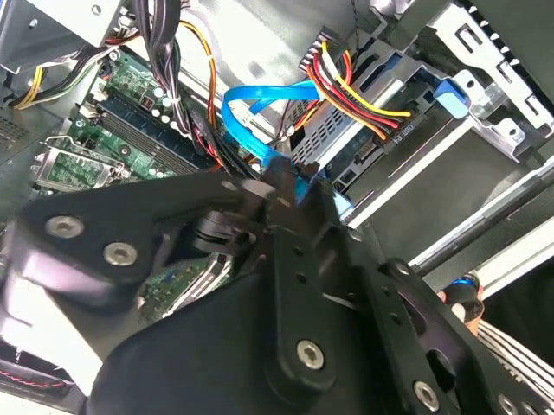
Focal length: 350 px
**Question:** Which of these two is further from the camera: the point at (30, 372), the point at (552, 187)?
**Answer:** point at (30, 372)

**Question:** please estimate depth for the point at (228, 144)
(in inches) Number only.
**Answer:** 10.5

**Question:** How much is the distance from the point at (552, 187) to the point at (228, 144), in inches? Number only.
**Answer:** 8.0

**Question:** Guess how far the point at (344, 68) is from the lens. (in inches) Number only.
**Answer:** 8.2

